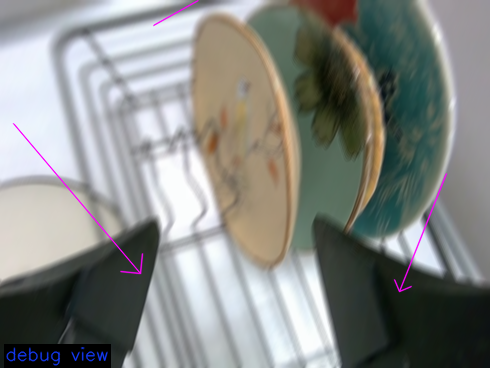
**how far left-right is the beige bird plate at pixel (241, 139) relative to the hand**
right 0.2 centimeters

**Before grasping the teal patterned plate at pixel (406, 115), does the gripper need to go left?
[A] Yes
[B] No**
[B] No

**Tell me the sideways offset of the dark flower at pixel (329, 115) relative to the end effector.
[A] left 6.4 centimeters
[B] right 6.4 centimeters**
[B] right 6.4 centimeters

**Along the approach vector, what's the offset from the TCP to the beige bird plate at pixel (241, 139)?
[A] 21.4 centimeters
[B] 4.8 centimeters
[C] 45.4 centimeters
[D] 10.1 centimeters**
[D] 10.1 centimeters

